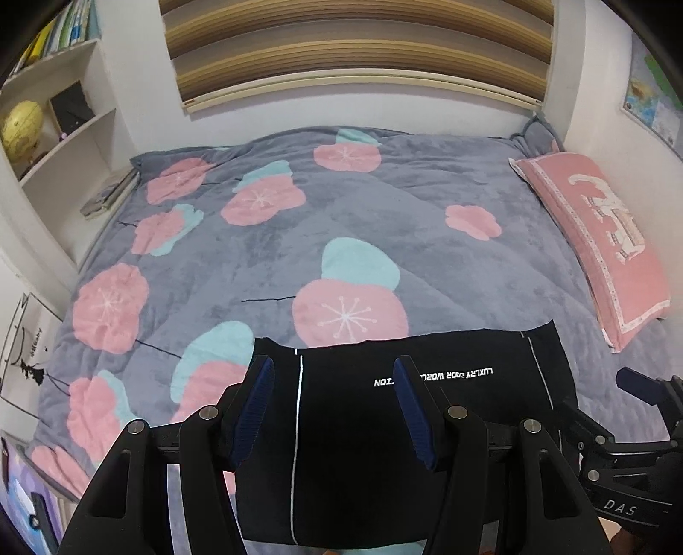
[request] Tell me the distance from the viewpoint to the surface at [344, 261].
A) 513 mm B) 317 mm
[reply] A)
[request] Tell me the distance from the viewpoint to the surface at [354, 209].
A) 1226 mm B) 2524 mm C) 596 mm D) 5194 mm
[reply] C)
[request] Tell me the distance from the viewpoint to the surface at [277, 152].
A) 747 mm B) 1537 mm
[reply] A)
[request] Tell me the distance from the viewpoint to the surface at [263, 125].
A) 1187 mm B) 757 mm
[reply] B)
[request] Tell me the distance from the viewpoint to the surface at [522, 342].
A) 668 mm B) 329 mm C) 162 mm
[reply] B)
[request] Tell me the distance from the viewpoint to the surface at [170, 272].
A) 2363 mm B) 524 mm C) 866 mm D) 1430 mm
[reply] B)
